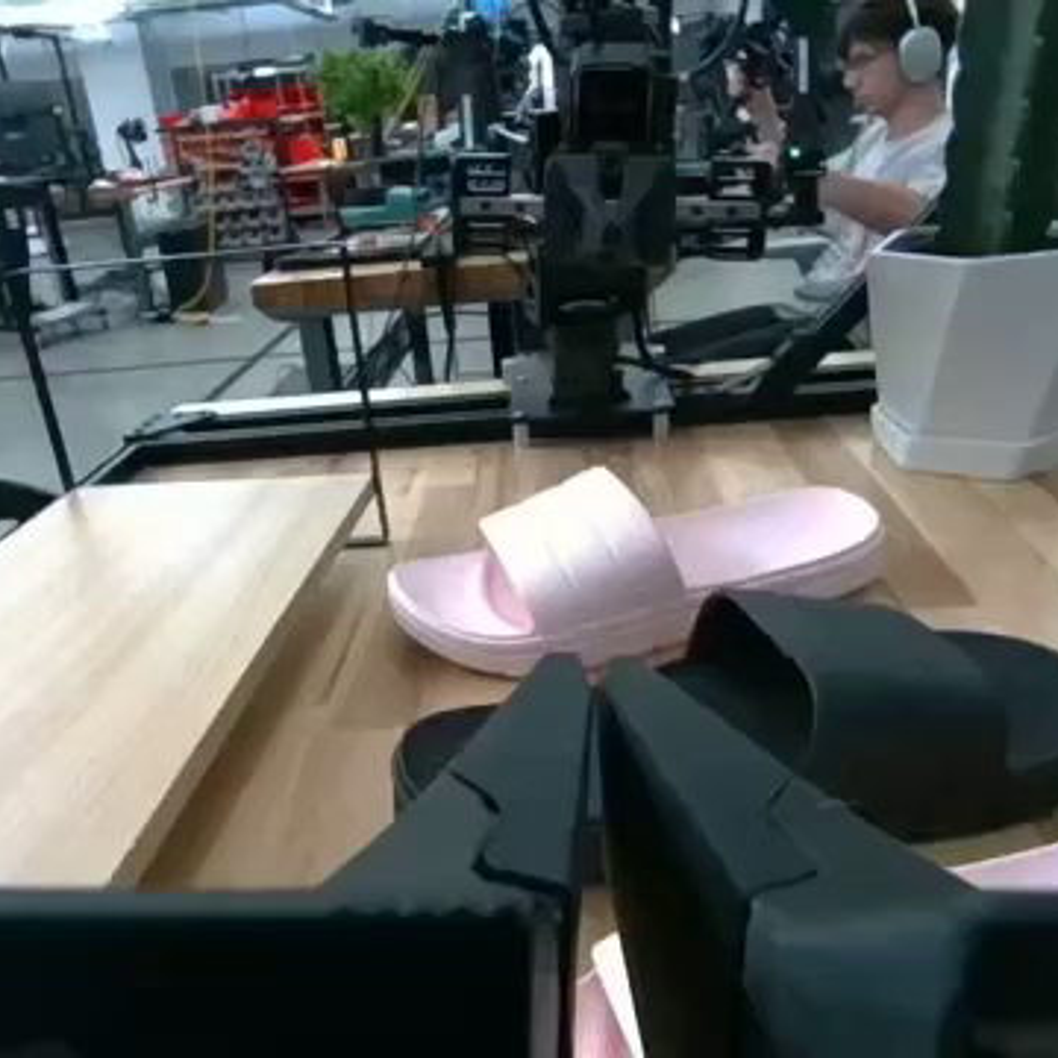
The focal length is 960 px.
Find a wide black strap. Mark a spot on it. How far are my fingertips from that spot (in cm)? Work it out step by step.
Where the fingertips would meet: pixel (606, 703), depth ~ 11.0 cm
Wide black strap: pixel (900, 739), depth ~ 29.9 cm
Ahead = object depth - fingertip depth = 29.9 - 11.0 = 18.9 cm
Right of the fingertips ~ 11.1 cm
Down from the fingertips ~ 4.5 cm
Straight-line distance = sqrt(ahead**2 + right**2 + down**2) = sqrt(18.9**2 + 11.1**2 + 4.5**2) = 22.4 cm
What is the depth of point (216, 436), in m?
0.791
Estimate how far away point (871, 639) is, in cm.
32.4
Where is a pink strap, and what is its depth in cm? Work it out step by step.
Location: (586, 571)
Edges: (489, 590), (654, 528)
Apparent size = sqrt((654 - 489)**2 + (590 - 528)**2) = 176 px
Real size ~ 8.6 cm
Depth = focal length * real size / apparent size = 960 * 8.6 / 176 = 46.9 cm
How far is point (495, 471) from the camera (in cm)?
69.5
